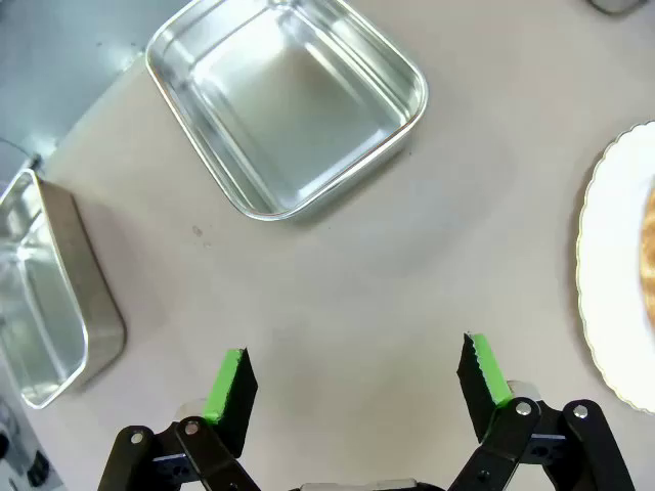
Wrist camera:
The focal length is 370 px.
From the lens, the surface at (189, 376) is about 25.4 centimetres away.
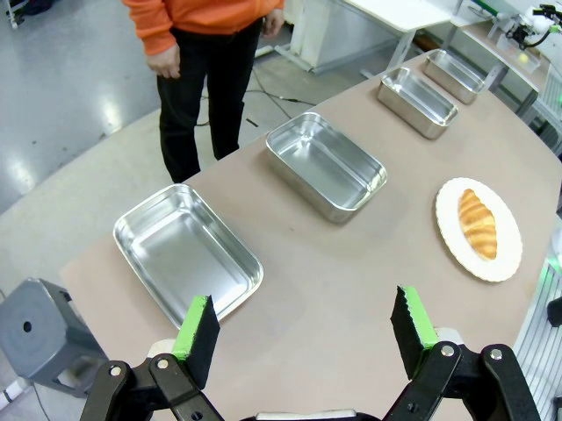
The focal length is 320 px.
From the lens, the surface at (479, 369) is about 8.6 centimetres away.
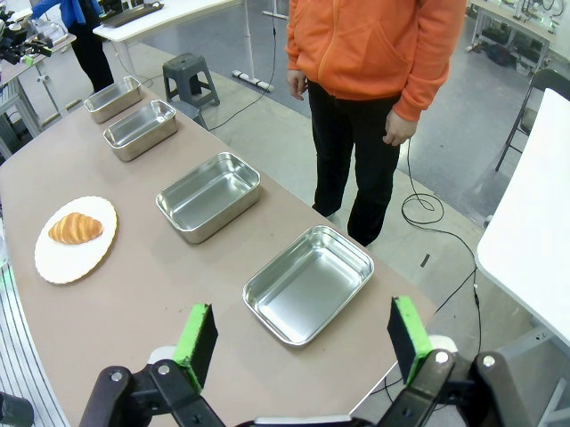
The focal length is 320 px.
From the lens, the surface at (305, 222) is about 59.1 centimetres away.
